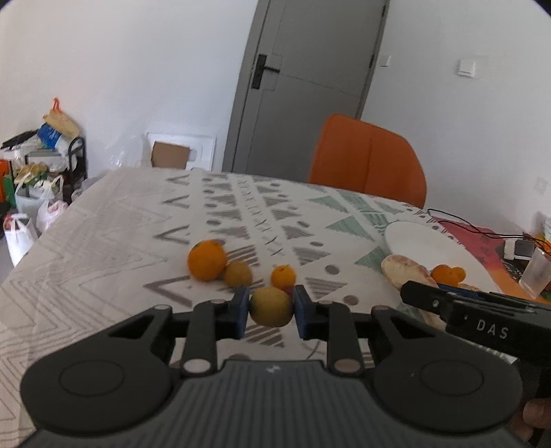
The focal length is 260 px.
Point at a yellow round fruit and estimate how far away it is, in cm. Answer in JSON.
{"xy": [238, 274], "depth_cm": 22.5}
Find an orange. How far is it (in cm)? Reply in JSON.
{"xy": [207, 258], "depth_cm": 21.9}
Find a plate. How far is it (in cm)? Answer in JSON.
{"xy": [419, 243], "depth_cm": 36.4}
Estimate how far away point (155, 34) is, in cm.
108.9
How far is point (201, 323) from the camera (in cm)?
8.3
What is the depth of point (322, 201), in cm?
45.3
